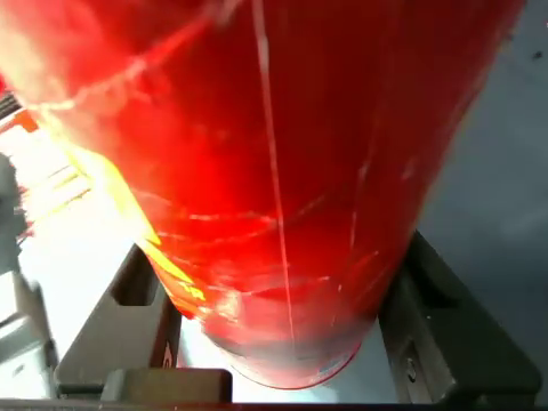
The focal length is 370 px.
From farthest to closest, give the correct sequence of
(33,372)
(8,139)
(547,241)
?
(8,139), (33,372), (547,241)

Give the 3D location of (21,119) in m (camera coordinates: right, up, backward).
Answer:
(-0.419, 0.143, -0.588)

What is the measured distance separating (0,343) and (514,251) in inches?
16.93

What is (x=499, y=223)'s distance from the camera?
23.7 cm

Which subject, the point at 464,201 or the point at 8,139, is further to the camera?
the point at 8,139

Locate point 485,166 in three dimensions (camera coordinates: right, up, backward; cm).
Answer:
(14.1, 2.6, -25.8)

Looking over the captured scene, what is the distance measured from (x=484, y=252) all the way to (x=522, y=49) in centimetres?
14.8

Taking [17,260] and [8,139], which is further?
[8,139]

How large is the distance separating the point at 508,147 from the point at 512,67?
6.6 centimetres

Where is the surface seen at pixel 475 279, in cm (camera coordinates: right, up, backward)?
(11.6, -4.3, -22.2)

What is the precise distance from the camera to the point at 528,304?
0.689ft

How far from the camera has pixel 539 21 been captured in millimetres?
248

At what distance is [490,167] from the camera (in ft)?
0.842

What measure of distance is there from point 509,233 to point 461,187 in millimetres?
40

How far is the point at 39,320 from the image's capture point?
361mm

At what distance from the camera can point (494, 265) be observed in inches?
8.82

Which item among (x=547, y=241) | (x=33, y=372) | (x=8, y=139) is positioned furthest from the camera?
(x=8, y=139)

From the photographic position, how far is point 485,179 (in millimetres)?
253

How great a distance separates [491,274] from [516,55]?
16.1 cm

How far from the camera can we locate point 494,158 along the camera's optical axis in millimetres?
259

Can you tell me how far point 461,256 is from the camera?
9.09 inches

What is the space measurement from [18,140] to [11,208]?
26.1 centimetres

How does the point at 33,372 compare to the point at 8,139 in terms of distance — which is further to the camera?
the point at 8,139
